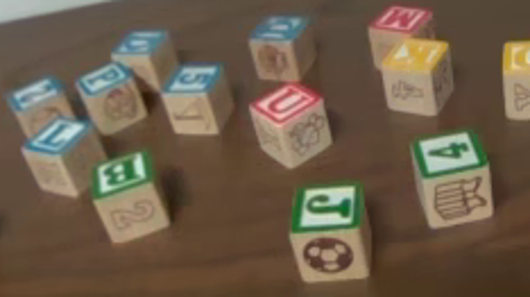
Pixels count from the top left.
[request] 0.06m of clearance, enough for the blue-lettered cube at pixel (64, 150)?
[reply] Yep.
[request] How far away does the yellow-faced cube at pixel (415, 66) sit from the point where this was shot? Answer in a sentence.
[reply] The range from the camera to the yellow-faced cube at pixel (415, 66) is 0.40m.
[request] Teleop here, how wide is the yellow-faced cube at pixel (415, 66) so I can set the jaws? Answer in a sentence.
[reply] Side to side, the width of the yellow-faced cube at pixel (415, 66) is about 0.04m.
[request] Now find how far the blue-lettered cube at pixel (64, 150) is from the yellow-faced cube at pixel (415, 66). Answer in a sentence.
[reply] The segment joining the yellow-faced cube at pixel (415, 66) and the blue-lettered cube at pixel (64, 150) has a length of 0.19m.
